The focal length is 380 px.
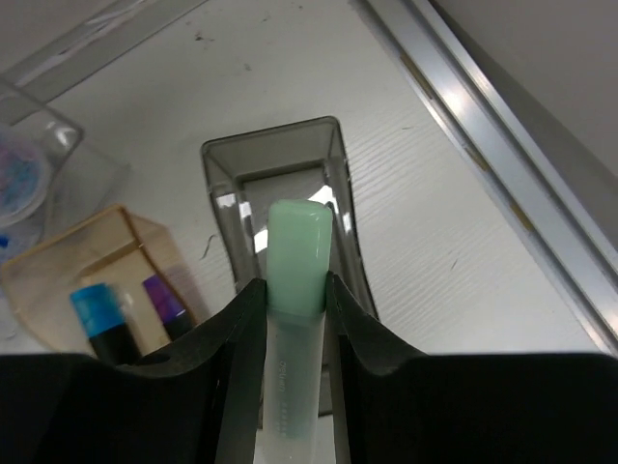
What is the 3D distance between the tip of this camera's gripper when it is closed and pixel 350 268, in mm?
120

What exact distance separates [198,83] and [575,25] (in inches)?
10.19

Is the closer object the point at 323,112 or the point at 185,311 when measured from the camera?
the point at 185,311

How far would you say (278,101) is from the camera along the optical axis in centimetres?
28.4

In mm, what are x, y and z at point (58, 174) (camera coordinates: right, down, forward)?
(-145, -35, 217)

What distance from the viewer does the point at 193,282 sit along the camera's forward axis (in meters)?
0.27

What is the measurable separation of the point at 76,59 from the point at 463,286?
13.39 inches

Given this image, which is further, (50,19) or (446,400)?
(50,19)

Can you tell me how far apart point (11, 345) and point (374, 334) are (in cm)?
29.9

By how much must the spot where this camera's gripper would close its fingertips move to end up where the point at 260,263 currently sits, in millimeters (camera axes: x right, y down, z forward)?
(-31, 1, 122)

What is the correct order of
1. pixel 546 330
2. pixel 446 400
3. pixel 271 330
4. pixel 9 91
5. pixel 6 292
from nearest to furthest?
1. pixel 446 400
2. pixel 271 330
3. pixel 6 292
4. pixel 546 330
5. pixel 9 91

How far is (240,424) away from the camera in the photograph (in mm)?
86

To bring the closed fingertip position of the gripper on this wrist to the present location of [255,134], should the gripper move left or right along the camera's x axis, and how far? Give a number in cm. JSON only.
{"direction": "left", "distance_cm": 2.6}

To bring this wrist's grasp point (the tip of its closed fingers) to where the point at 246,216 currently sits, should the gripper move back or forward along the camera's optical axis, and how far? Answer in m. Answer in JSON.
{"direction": "forward", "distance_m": 0.125}

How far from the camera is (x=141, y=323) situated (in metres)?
0.27

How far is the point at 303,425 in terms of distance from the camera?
16.3 centimetres

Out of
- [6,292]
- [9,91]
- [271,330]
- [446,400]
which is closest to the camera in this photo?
[446,400]

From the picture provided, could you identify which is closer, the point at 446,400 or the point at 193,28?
the point at 446,400

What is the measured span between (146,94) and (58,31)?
9.2 cm

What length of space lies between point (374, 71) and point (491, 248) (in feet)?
0.52

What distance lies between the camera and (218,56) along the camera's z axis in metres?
0.29

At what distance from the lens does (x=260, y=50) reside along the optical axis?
0.29 metres

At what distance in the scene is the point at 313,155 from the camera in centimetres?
26.2

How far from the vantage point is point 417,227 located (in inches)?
10.80

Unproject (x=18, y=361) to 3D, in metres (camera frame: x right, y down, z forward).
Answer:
(-0.026, 0.011, 0.034)

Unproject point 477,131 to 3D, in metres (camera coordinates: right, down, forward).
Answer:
(0.126, -0.078, 0.288)

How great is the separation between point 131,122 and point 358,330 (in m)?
0.27
